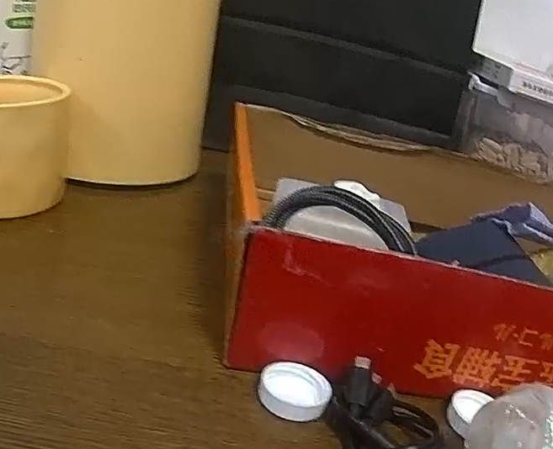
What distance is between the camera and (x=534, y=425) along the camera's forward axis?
0.198 meters

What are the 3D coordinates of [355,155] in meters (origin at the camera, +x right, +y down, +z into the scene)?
(0.060, -0.053, 0.469)

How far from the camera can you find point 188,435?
0.752 ft

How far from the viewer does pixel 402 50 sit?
55.7 cm

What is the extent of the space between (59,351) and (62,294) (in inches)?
1.93

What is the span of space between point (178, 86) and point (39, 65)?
0.335ft

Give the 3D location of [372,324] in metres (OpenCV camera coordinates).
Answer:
(0.041, 0.041, 0.264)

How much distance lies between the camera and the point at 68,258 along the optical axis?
34.0 cm

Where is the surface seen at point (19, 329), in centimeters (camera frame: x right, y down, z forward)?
(-11.8, 4.6, 26.9)

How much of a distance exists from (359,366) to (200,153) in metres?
0.287

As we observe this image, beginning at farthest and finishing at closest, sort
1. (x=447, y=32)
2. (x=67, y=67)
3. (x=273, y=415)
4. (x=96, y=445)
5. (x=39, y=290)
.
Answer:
(x=447, y=32) → (x=67, y=67) → (x=39, y=290) → (x=273, y=415) → (x=96, y=445)

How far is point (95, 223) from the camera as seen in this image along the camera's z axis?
1.269ft

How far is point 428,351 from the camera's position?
273mm

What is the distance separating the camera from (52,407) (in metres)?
0.226

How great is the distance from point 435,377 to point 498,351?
32 millimetres

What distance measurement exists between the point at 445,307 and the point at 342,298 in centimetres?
4.6

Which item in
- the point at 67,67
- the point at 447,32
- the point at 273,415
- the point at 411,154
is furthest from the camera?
the point at 447,32

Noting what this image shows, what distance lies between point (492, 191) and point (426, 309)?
25.7 cm

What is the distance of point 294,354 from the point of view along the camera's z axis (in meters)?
0.270

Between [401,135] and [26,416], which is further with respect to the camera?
[401,135]

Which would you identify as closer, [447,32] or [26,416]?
[26,416]

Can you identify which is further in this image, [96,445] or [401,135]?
[401,135]

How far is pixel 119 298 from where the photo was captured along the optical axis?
310mm
